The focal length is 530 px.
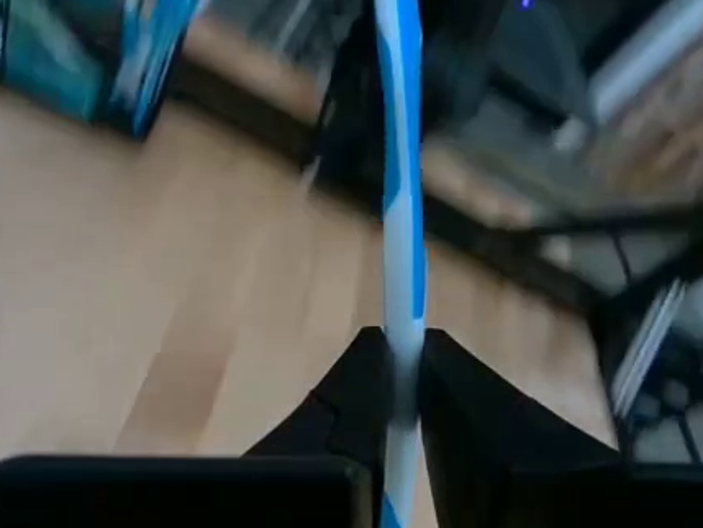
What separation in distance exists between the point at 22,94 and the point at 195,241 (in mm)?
179

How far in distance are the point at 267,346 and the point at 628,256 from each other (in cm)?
47.4

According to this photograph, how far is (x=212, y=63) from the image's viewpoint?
0.541 meters

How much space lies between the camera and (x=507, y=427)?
66 mm

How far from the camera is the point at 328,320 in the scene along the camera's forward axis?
44.4cm

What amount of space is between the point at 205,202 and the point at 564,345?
16.81 inches

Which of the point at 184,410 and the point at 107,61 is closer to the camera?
the point at 184,410

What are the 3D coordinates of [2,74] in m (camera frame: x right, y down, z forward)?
(-0.270, -0.146, 0.403)

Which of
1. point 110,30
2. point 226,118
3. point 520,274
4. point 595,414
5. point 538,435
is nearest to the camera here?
point 538,435

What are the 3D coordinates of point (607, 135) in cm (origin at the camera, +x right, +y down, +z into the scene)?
(156.2, -78.6, 322.3)

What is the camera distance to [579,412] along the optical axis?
0.552 m

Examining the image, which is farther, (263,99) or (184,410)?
(263,99)

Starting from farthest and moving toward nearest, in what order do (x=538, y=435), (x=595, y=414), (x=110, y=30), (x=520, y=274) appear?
(x=520, y=274) → (x=595, y=414) → (x=110, y=30) → (x=538, y=435)

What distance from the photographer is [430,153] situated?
682 mm

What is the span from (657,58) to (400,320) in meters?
3.488

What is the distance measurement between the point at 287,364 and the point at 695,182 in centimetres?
357.8

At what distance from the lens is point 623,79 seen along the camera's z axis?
3.019 metres

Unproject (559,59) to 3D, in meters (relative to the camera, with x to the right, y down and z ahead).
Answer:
(0.409, -0.401, 1.034)

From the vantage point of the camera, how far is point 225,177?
47.6 cm

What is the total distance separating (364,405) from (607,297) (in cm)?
65.9

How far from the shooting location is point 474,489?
6.6cm

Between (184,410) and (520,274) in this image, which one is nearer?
(184,410)

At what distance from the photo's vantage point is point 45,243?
0.353m
